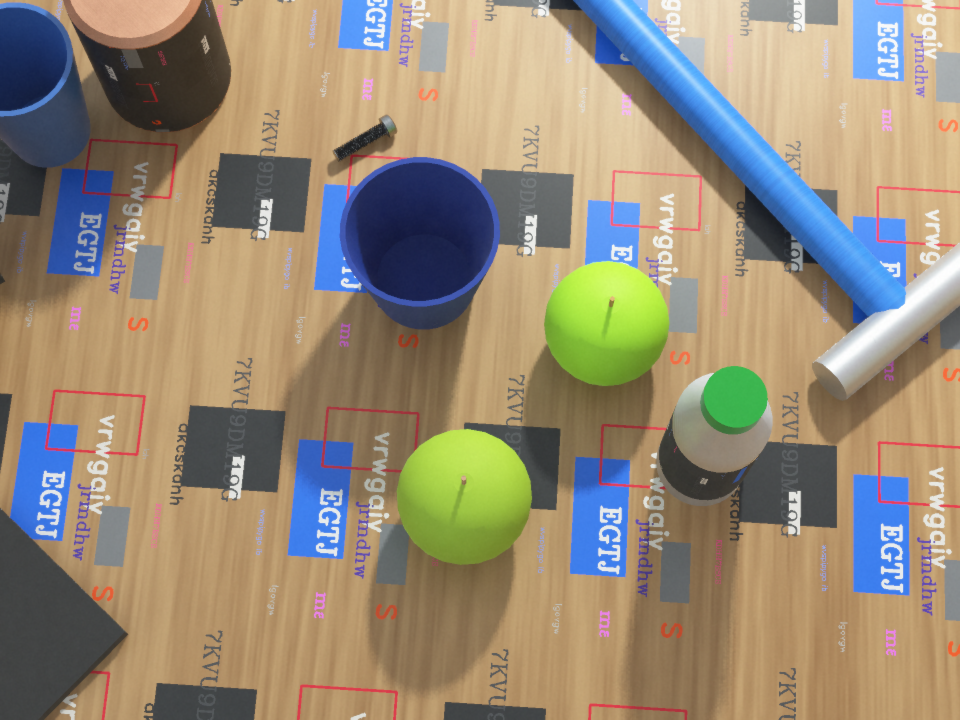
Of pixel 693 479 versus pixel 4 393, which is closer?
pixel 693 479

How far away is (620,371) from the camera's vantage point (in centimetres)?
88.2

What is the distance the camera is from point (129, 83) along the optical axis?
0.907 metres

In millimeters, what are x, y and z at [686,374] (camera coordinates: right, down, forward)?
(114, 8, 927)

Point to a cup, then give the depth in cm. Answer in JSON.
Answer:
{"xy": [420, 239], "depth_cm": 94.5}

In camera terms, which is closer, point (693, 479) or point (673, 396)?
point (693, 479)

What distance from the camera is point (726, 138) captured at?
94.3cm

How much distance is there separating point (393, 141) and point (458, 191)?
89 millimetres

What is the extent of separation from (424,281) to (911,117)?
298 millimetres

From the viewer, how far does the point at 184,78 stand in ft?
2.995

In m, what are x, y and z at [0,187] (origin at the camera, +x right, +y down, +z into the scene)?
(-0.273, -0.098, 0.959)

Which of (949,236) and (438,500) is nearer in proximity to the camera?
(438,500)

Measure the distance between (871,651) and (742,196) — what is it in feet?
0.863

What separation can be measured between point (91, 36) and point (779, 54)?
1.290 feet

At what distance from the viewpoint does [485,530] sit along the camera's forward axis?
0.844 meters

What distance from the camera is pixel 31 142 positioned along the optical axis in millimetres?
918

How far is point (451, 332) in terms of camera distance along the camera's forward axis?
0.933m

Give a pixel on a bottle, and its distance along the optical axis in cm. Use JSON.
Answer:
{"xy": [714, 436], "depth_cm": 80.3}

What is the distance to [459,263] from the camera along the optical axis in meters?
0.941
